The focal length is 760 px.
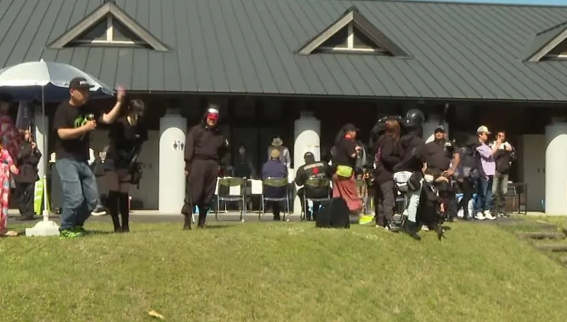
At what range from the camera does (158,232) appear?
969cm

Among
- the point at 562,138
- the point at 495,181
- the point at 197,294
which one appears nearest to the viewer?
the point at 197,294

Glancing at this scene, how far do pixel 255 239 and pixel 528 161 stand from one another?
41.8 ft

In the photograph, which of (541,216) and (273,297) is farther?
(541,216)

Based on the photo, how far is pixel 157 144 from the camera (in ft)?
62.3

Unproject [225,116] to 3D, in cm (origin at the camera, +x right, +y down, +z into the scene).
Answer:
(-143, -111, 1889)

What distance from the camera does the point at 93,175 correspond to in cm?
905

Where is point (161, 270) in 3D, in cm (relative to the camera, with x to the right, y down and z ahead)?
(-128, 115, 797)

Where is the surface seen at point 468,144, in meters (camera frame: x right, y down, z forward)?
(3.77, -0.33, 15.68)

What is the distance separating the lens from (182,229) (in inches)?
414

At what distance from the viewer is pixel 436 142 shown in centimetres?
1171

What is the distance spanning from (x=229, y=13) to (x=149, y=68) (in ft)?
19.7

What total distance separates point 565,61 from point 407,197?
39.7 ft

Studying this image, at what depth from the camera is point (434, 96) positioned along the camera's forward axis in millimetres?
18216

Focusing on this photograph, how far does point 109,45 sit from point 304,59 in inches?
197

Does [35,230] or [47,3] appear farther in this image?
[47,3]

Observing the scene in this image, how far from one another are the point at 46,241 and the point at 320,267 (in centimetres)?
321

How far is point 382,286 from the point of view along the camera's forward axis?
30.0 feet

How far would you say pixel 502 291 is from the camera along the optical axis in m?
10.1

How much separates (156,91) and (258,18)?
7.09 m

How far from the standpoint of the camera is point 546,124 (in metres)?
19.3

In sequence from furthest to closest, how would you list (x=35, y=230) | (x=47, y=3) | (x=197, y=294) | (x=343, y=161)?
(x=47, y=3), (x=343, y=161), (x=35, y=230), (x=197, y=294)

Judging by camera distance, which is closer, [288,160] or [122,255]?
[122,255]
